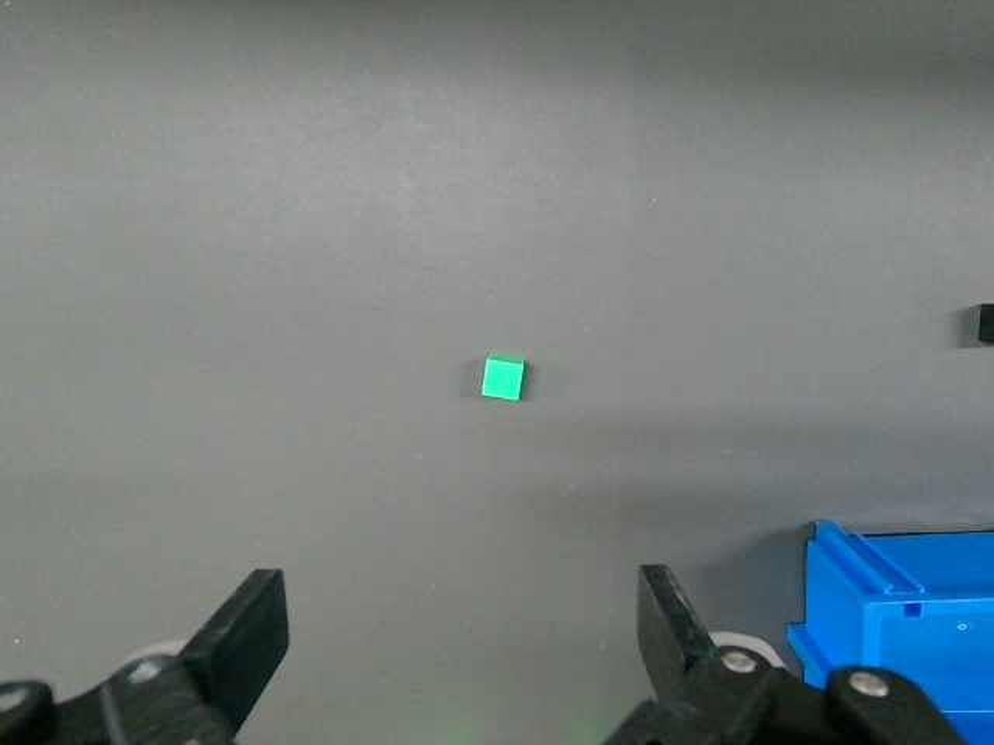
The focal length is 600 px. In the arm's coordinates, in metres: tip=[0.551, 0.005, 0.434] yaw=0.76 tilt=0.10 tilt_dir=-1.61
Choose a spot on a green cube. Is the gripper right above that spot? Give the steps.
Green cube: at (502, 371)
Spot straight below the gripper: (521, 377)
Gap right in the picture ≈ -0.018 m
Gap up in the picture ≈ 0.006 m
Picture right, in the arm's axes = (cos(yaw), sin(yaw)) = (cos(0.76), sin(0.76)) = (0.725, 0.689)
Picture up, in the arm's axes = (-sin(yaw), cos(yaw)) = (-0.689, 0.725)
Move = gap right × picture right + gap up × picture up = -0.018 × (0.725, 0.689) + 0.006 × (-0.689, 0.725) = (-0.017, -0.008) m
Goal = tip + move = (0.551, 0.005) + (-0.017, -0.008) = (0.534, -0.003) m
Distance to move = √((-0.017)² + (-0.008)²) = 0.019 m
Lined up (within 0.02 m)? 0.019 < 0.02, so yes
